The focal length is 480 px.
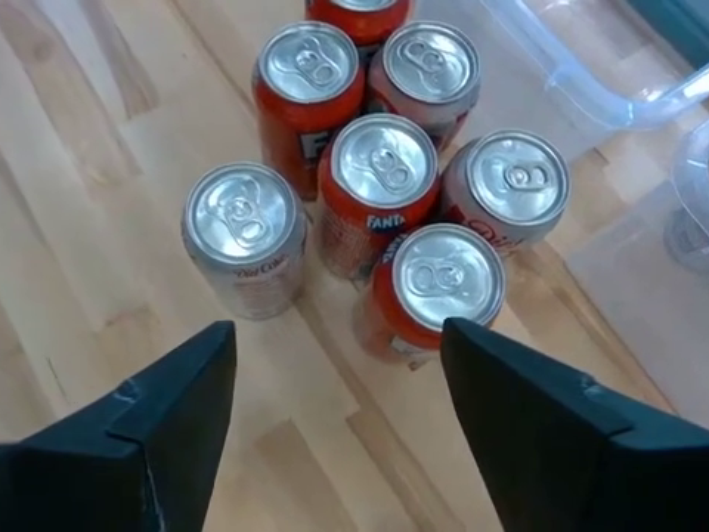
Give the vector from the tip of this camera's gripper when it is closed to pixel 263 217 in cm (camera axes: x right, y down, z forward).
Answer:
(-4.4, -4.2, 12.3)

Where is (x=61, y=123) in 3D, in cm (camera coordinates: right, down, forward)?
(-23.5, -11.4, 36.1)

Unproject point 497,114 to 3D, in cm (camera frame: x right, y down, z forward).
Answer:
(10.1, -10.9, 35.7)

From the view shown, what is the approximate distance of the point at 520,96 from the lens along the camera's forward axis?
32.3 centimetres

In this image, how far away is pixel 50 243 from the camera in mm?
333

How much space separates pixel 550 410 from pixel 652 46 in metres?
0.485

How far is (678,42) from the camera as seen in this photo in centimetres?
44.4

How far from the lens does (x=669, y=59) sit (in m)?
0.445

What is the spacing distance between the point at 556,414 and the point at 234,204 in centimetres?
18.7

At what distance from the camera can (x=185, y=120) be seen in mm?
374

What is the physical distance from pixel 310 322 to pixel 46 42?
32.7 centimetres

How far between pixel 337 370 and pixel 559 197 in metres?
0.177

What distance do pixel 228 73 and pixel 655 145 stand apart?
358mm

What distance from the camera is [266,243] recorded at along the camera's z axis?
0.755 feet

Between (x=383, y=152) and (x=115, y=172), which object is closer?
(x=383, y=152)

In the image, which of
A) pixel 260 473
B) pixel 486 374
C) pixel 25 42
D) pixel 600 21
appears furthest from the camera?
pixel 600 21

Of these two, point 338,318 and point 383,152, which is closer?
point 383,152

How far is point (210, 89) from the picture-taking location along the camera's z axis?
0.385m

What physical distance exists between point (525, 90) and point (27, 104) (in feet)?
1.231

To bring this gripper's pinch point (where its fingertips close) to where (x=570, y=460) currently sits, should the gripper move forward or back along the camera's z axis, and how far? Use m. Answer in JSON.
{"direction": "back", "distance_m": 0.036}

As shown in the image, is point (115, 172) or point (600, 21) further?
point (600, 21)

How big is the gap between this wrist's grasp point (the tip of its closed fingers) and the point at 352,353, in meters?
0.234

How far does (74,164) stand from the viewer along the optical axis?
35.2 cm

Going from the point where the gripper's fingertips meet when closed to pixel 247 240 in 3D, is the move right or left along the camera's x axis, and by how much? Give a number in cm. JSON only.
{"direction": "left", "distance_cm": 5.1}

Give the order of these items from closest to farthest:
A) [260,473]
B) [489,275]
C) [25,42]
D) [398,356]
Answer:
[489,275]
[260,473]
[398,356]
[25,42]

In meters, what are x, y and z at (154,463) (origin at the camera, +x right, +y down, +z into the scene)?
(-0.026, 0.026, 0.060)

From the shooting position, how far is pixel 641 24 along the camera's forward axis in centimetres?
45.3
